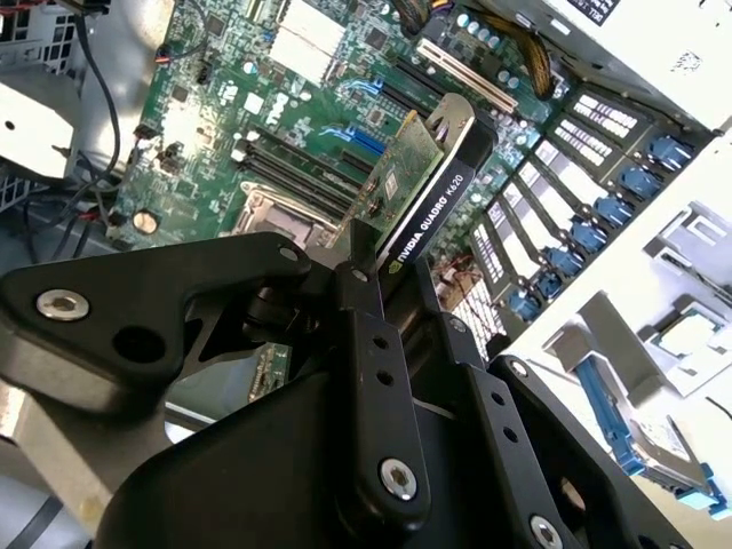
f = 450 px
> Give the depth of the gpu at <428, 189> relative to the camera. Say it as you would aloud.
Thirteen centimetres
> what is distance of the spot at pixel <108, 427> to the camera
Say it as you would aloud.
Six centimetres
> I'd like the distance from the camera to the spot at pixel <683, 71>. Say it as you would aloud.
Twenty centimetres
> From the camera, how far is the spot at pixel <548, 220>? Say it as you would aloud.
Thirty centimetres
